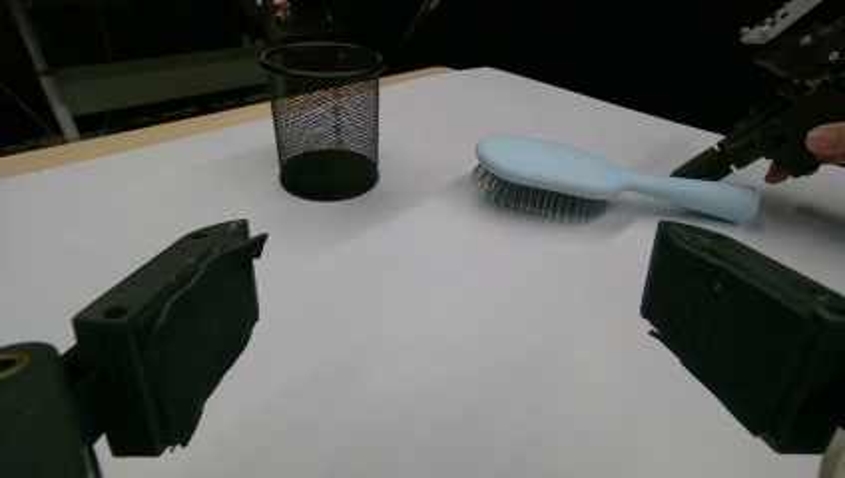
Which way does the cup located at (x=323, y=74) slide in the picture if it's pulled away from the brush located at (x=545, y=178), left or right?
=> left
If pixels are streamed from the bottom row upward, does the brush located at (x=545, y=178) arrive before the cup located at (x=323, y=74)?
=> yes
Working left-to-right across the frame, which of the cup located at (x=323, y=74) and the brush located at (x=545, y=178) gets handled last, the brush located at (x=545, y=178) or the cup located at (x=323, y=74)?
=> the brush
